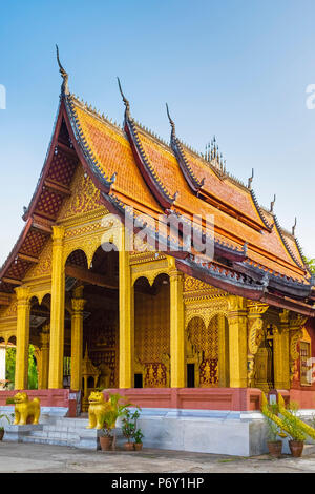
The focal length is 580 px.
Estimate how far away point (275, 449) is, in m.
9.63
